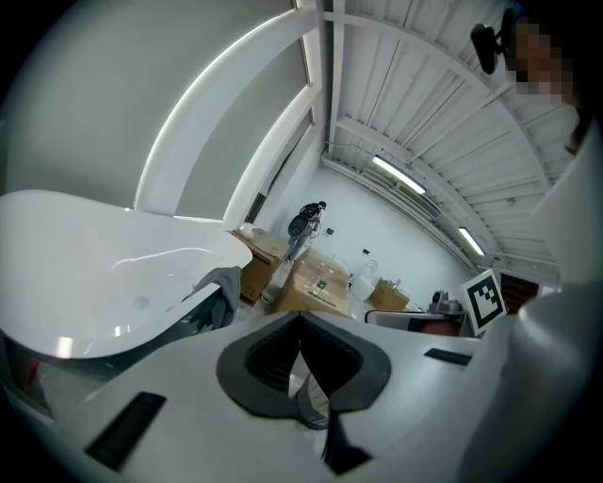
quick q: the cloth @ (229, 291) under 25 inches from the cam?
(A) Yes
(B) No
A
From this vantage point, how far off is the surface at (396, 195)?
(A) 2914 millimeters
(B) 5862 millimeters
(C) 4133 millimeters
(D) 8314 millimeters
A
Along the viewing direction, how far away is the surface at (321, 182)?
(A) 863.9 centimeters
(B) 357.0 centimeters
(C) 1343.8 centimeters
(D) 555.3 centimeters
B
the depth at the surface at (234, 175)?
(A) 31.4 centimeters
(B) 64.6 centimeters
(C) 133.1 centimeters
C
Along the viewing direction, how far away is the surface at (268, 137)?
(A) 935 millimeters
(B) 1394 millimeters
B
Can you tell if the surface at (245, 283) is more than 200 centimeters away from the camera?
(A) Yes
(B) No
B
